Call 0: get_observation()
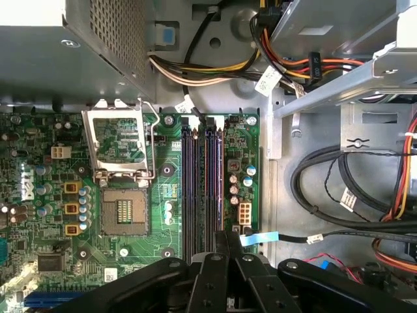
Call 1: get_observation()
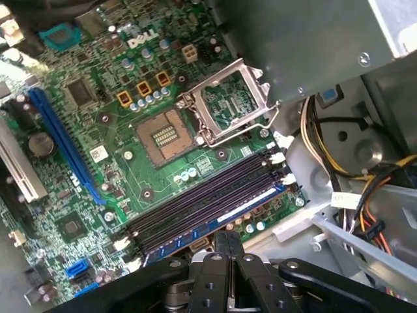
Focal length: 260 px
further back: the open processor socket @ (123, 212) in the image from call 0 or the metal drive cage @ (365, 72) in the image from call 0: the open processor socket
